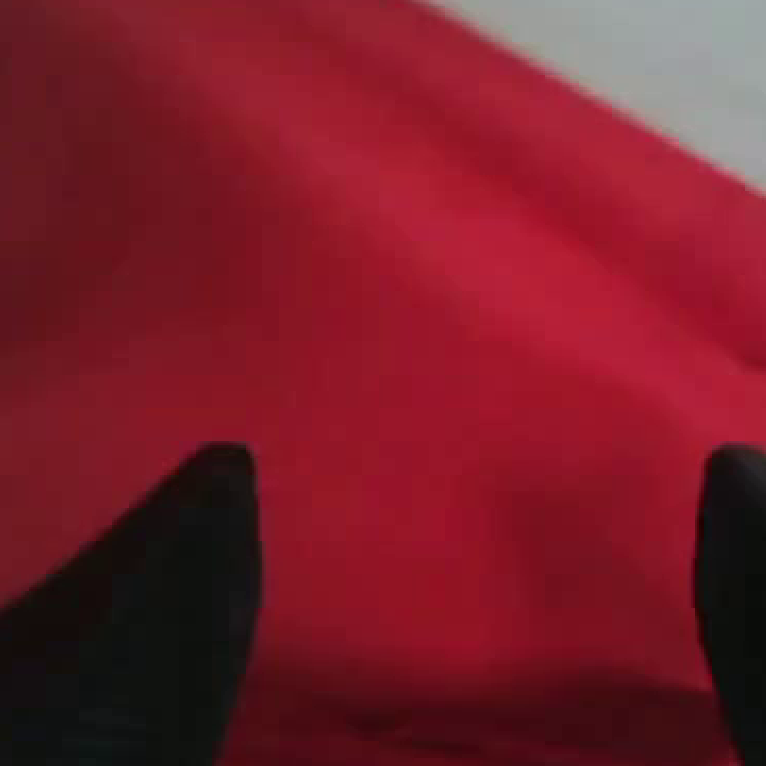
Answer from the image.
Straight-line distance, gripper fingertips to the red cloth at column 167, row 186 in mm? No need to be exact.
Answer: 127 mm.
